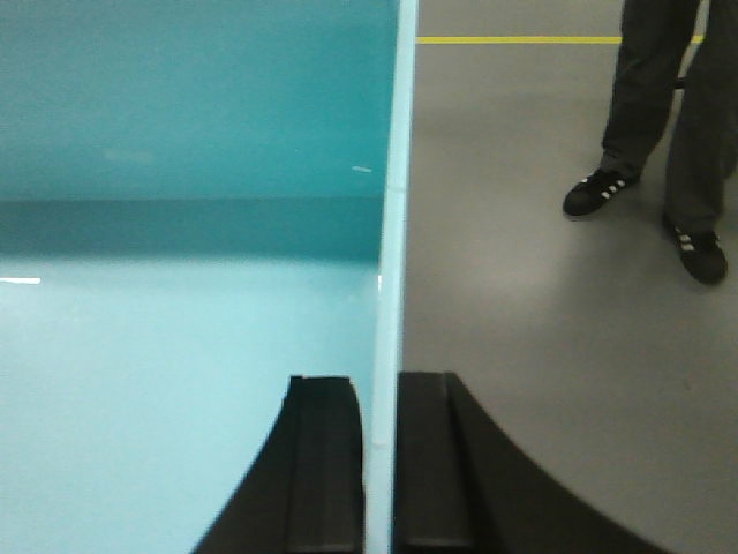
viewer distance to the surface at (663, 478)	118.0 cm.
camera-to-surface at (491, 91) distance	218.0 cm.
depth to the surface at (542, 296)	150.2 cm.
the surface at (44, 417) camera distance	22.2 cm.
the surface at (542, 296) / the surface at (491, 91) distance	99.9 cm.
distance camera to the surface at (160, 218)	24.8 cm.
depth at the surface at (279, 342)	22.1 cm.
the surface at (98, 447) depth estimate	21.9 cm.
